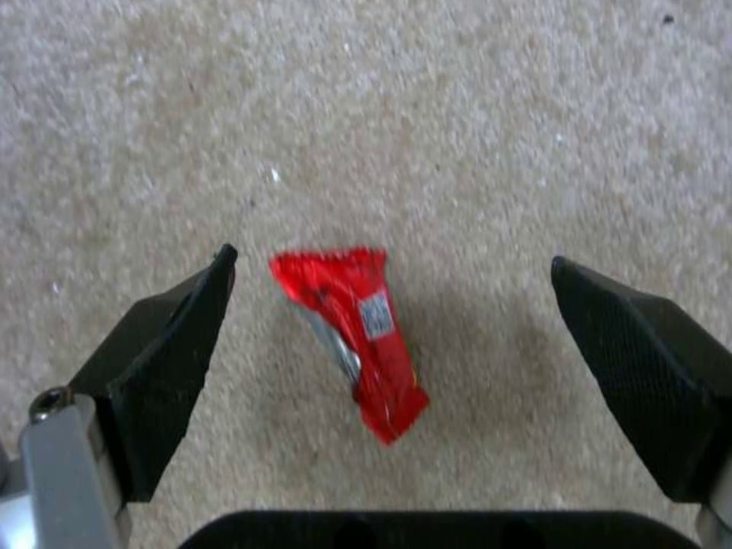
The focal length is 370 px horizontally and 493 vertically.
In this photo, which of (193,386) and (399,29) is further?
(399,29)

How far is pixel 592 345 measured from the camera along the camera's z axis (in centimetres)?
10.3

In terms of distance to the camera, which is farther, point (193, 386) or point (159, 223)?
point (159, 223)

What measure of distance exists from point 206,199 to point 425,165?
10.7 cm

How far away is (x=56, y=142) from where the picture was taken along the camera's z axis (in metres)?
0.179

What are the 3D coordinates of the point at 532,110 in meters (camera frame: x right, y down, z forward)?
(0.084, -0.062, 0.189)

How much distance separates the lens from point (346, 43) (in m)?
0.189

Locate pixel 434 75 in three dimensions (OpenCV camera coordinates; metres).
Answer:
(0.034, -0.075, 0.189)

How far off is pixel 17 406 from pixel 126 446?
15.0 centimetres

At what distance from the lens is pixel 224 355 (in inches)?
6.82

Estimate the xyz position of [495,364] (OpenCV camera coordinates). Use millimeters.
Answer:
(60, 33, 176)

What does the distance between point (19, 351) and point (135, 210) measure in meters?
0.070

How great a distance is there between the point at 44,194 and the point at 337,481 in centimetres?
17.2

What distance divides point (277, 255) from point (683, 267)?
19.9cm

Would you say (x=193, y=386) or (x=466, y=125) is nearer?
(x=193, y=386)

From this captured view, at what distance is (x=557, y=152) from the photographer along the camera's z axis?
18.7 centimetres

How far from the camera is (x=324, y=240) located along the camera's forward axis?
0.179 metres

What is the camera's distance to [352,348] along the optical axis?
153 millimetres

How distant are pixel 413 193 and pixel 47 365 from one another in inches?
7.11

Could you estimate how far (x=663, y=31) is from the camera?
0.642 ft

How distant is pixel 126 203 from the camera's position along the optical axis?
17.7 cm
